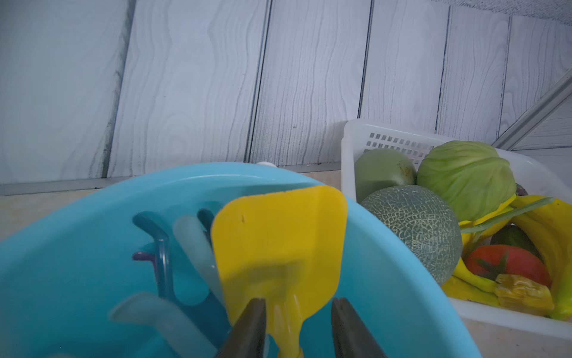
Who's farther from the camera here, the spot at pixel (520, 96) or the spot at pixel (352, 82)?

It's the spot at pixel (520, 96).

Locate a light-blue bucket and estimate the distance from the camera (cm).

(77, 223), 9.4 centimeters

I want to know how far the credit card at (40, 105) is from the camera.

I don't see any credit card in this image.

